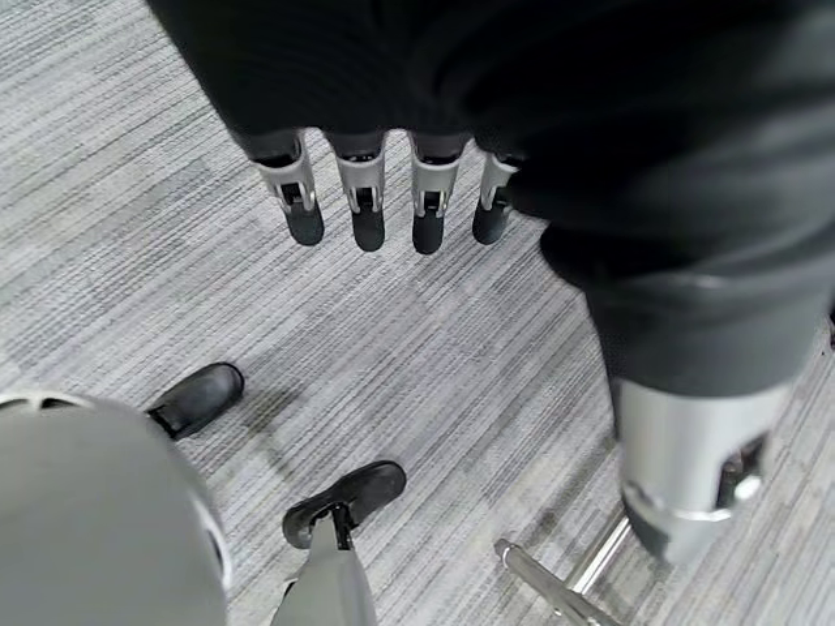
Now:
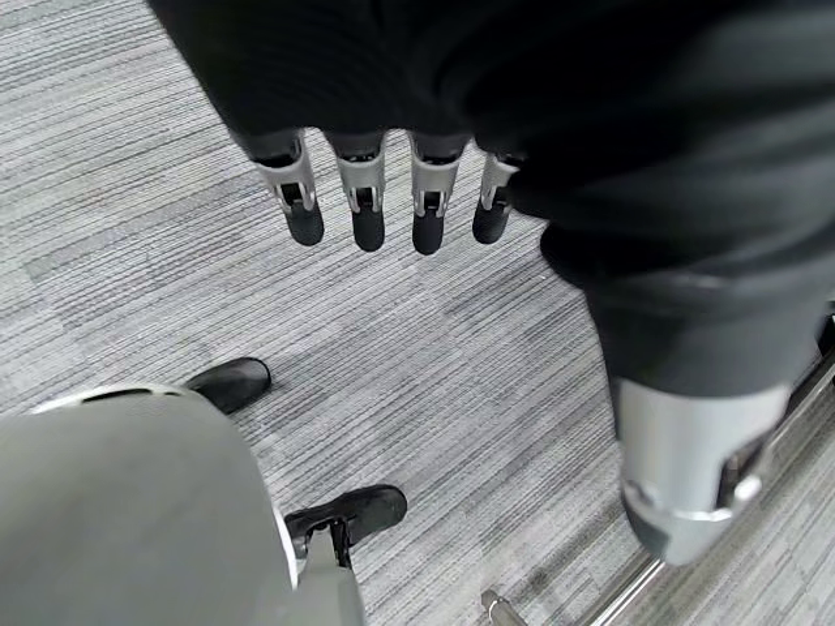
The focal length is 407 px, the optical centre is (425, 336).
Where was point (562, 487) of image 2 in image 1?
[555, 428]
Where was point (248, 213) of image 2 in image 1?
[185, 215]
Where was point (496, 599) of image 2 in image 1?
[508, 546]
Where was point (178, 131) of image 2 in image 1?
[93, 144]
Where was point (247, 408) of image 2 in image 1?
[226, 414]
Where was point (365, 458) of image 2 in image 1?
[356, 439]
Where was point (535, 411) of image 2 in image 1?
[517, 360]
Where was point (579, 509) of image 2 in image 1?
[575, 446]
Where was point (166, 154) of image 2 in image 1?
[86, 170]
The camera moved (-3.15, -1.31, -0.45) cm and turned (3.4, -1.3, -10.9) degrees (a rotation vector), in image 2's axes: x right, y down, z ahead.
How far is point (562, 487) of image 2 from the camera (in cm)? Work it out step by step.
Match in image 1: (555, 428)
Lens distortion: small
With the camera's turn undone = (555, 428) rotated by (-3.4, 1.3, 10.9) degrees = (545, 479)
Disparity in x = 545 - 562 = -17 px
Pixels from centre = 545 - 425 = 120 px
Depth = (focal length * move right - pixels from centre * move ahead) / disparity = (407 * (-3.15) - 120 * (-0.45)) / (-17) = (-1282.05 - (-54)) / (-17) = -1228.05 / (-17) = 72.2 cm
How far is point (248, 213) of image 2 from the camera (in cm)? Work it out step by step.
Match in image 1: (185, 215)
Lens distortion: small
With the camera's turn undone = (185, 215) rotated by (-3.4, 1.3, 10.9) degrees = (225, 201)
Disparity in x = 225 - 248 = -23 px
Pixels from centre = 225 - 425 = -200 px
Depth = (focal length * move right - pixels from centre * move ahead) / disparity = (407 * (-3.15) - (-200) * (-0.45)) / (-23) = (-1282.05 - 90) / (-23) = -1372.05 / (-23) = 59.7 cm
